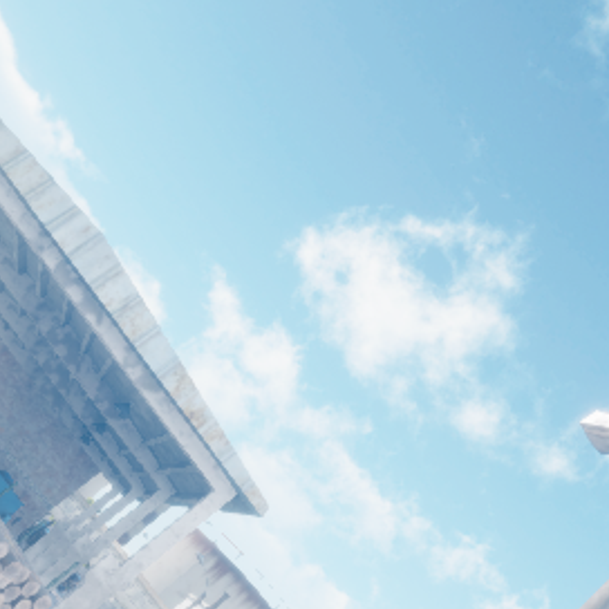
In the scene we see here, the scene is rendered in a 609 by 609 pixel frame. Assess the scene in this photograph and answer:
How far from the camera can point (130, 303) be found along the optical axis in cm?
1575

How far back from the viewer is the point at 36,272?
21.1 metres

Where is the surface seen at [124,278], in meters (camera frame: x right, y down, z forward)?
(-4.11, -0.52, 15.83)

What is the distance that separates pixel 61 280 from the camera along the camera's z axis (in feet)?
51.4

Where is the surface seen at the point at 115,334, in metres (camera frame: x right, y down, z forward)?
(-4.35, 0.72, 15.82)

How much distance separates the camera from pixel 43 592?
36.3 feet

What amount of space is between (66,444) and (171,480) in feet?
46.4

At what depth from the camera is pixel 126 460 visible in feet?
90.6

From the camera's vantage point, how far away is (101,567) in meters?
14.4

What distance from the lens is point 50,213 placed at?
15.6 metres

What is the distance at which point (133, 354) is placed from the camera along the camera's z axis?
52.0 ft

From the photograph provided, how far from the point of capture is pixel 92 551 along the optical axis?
2079cm

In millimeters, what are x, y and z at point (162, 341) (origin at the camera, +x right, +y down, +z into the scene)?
(-3265, 878, 15796)
